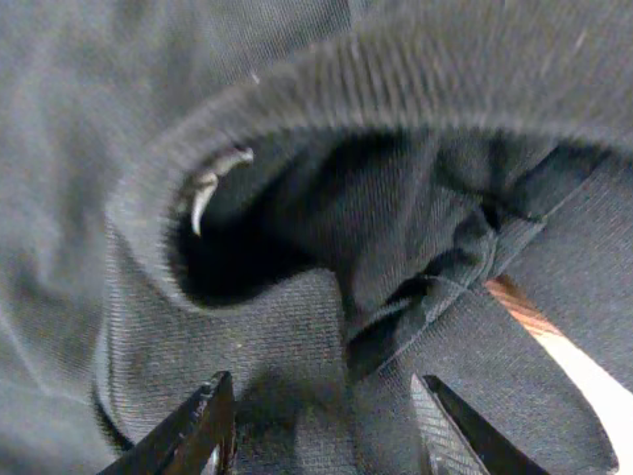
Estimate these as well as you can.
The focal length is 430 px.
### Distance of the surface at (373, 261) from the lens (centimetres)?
11.2 centimetres

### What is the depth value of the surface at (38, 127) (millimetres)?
163 millimetres

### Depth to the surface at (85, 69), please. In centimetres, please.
15.3 centimetres

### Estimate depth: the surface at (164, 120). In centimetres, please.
14.6 centimetres

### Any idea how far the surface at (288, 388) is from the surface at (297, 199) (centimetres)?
4.7 centimetres

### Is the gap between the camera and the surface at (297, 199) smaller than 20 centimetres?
yes

